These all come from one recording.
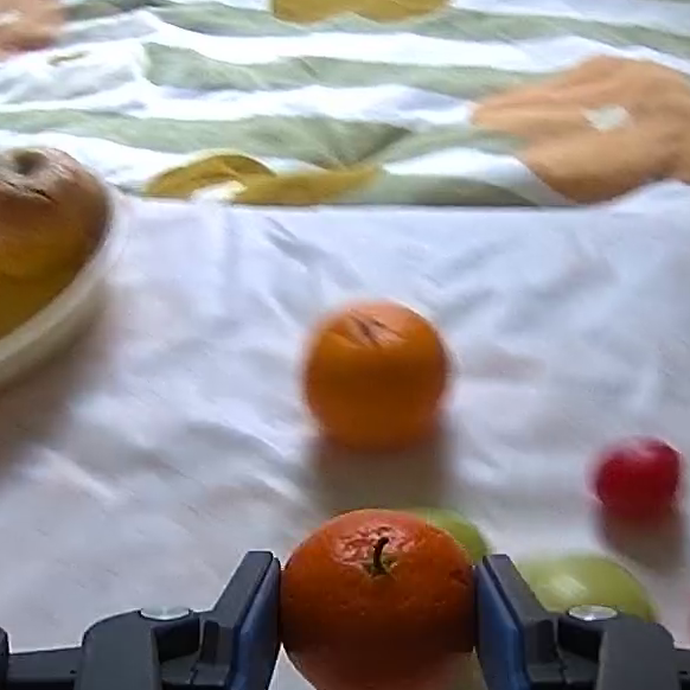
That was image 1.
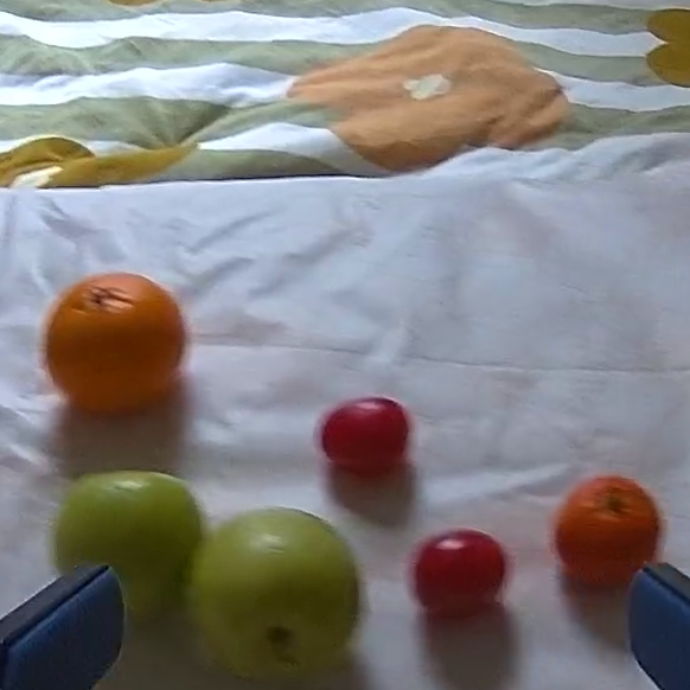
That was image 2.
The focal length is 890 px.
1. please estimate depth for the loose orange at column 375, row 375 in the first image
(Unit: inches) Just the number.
13.1
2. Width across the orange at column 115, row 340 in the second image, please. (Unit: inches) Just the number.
2.3
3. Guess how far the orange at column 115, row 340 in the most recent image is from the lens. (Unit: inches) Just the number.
13.2
